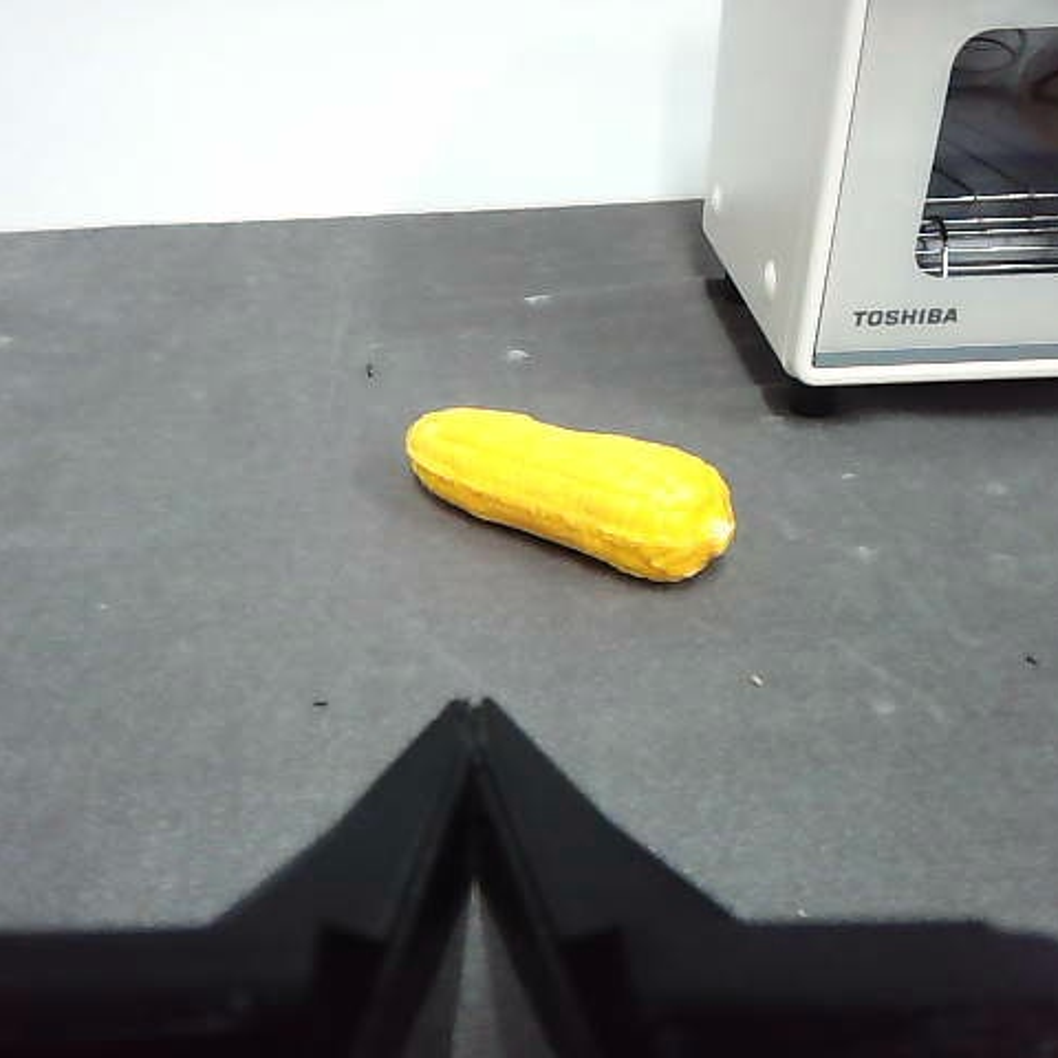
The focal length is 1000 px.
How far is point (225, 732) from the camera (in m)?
0.299
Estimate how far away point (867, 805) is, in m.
0.266
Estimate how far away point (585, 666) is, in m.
0.315
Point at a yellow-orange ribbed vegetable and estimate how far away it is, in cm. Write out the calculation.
Pixel: (642, 505)
Endpoints: (555, 541), (583, 432)
Apparent size = √((583 − 555)² + (541 − 432)²) = 113 px
True size ≈ 4.0 cm
Depth = focal length × true size ÷ apparent size = 1000 × 4.0 ÷ 113 = 35.4 cm
